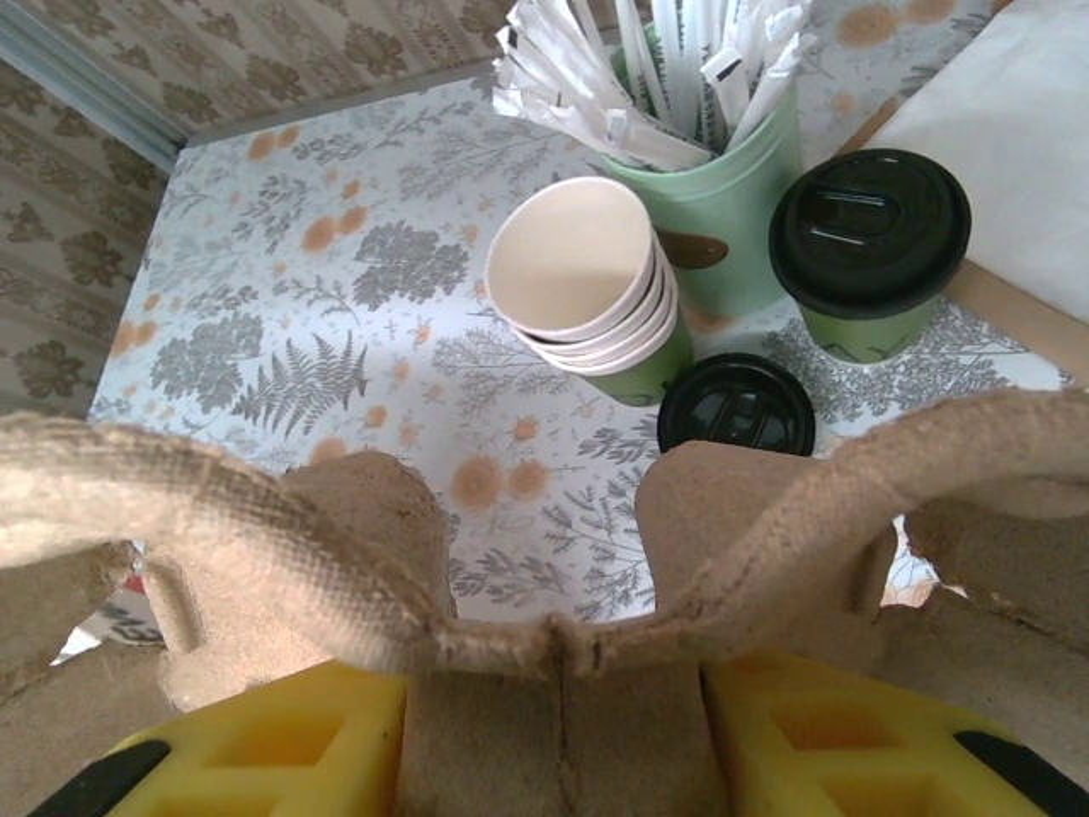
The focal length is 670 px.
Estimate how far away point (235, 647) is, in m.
0.098
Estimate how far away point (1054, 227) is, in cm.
34.6
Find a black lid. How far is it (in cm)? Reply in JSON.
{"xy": [868, 239], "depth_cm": 30.3}
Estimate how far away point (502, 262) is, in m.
0.344
